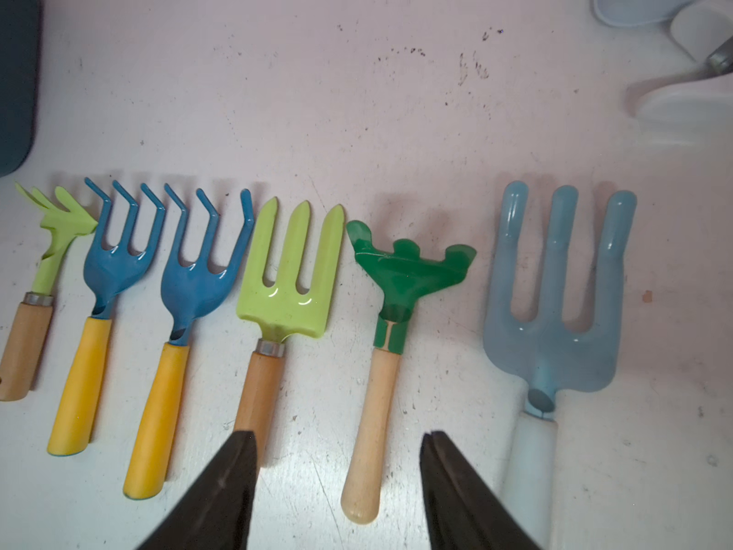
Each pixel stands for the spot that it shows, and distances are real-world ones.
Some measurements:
A straight line from the spot at (526, 197) to the spot at (285, 124) would be 18.1 cm long.
Subtracting the depth of the spot at (318, 493) from that of the spot at (281, 22) gives 5.7 cm.
From the viewpoint of this photo, the spot at (285, 124) is 24.1 cm away.
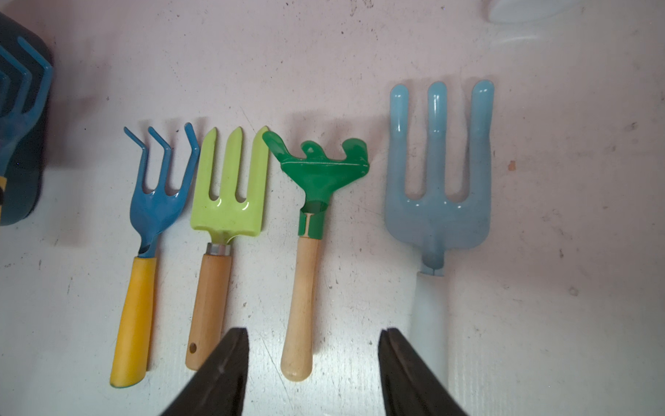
A straight line from the spot at (505, 291) to the spot at (254, 35) would be 27.8 cm long.
From the viewpoint of this photo, the spot at (173, 223) is 21.1 cm away.
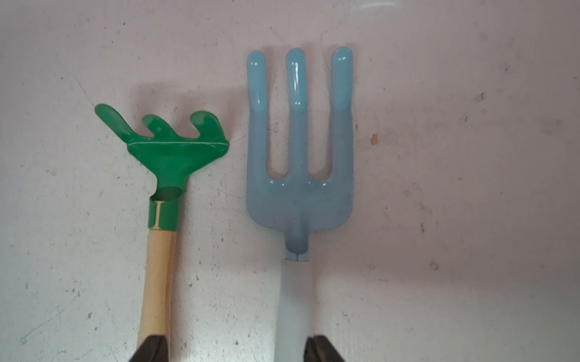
A straight line from the spot at (185, 7) to the spot at (268, 25) would be 6.2 cm long.
From the viewpoint of this photo, the spot at (565, 188) is 18.3 cm away.
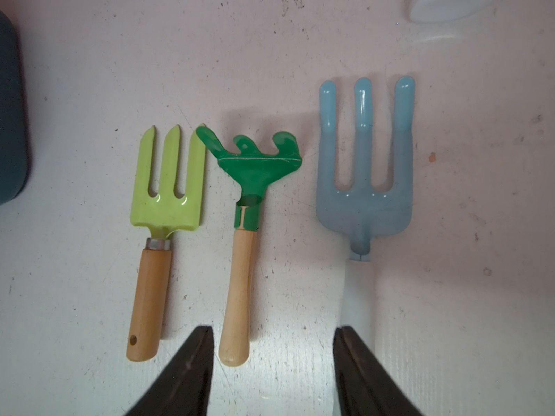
A straight line from the spot at (60, 75) to the spot at (68, 64) would be 1.4 cm long.
From the viewpoint of this photo, the spot at (146, 46) is 23.5 cm away.
